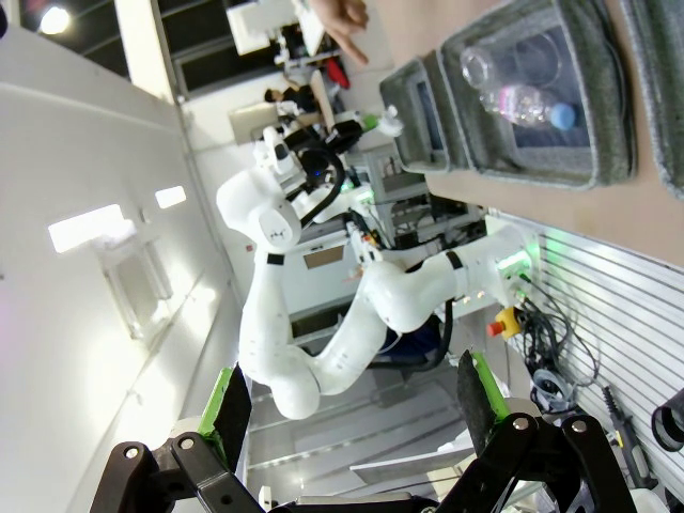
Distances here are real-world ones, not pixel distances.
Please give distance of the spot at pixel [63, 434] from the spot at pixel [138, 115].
4.04 m
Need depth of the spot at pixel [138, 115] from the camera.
The depth is 4.20 m.
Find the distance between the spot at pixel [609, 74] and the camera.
Depth: 0.29 m.
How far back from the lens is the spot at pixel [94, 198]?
That's 2.67 m.
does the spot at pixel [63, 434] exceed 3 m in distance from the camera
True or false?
false
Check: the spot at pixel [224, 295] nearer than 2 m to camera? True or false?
false
